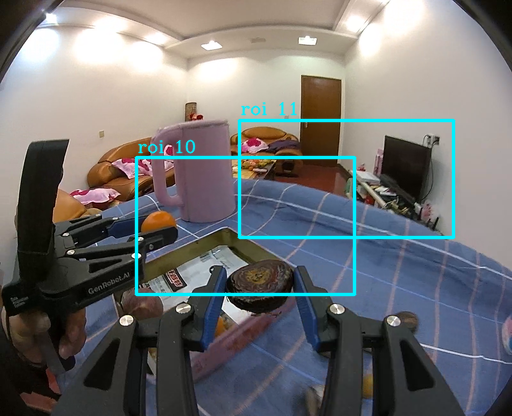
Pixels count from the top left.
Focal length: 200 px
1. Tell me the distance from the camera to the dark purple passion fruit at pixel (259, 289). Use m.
0.10 metres
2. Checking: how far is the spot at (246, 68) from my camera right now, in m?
3.35 metres
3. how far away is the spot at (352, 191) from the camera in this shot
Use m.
2.21 metres
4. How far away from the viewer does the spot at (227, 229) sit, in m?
0.30 metres
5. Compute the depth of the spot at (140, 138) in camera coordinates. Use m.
2.65 metres
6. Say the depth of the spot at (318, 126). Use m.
3.80 metres
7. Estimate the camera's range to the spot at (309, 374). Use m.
0.14 metres
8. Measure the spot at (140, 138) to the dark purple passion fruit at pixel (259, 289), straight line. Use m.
3.53 metres
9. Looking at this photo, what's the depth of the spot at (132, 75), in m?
2.03 metres
